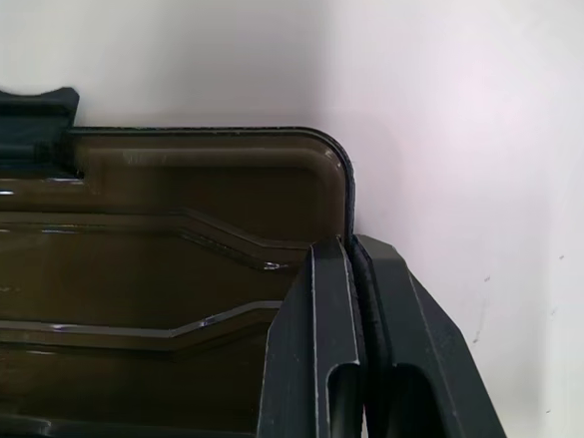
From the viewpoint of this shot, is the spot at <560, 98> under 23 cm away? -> yes
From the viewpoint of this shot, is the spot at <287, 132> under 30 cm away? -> yes
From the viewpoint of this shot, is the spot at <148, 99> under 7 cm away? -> no
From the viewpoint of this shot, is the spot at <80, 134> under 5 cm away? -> no
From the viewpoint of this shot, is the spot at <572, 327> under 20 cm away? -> yes
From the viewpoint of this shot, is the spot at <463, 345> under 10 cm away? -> yes
